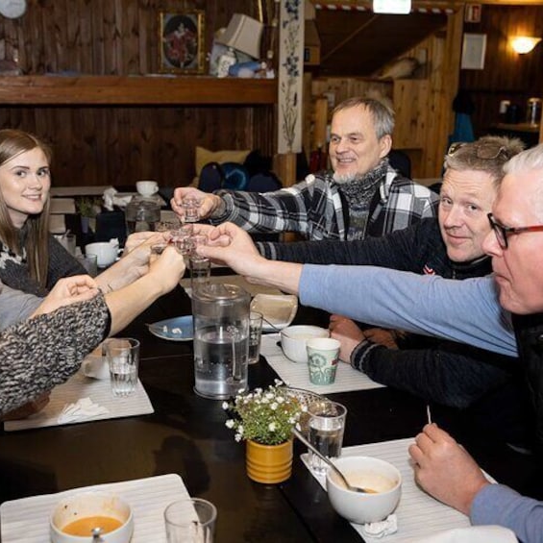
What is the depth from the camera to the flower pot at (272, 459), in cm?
137.6
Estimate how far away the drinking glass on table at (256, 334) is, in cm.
191.9
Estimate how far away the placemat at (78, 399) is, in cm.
173.0
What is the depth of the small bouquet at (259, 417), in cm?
137.9
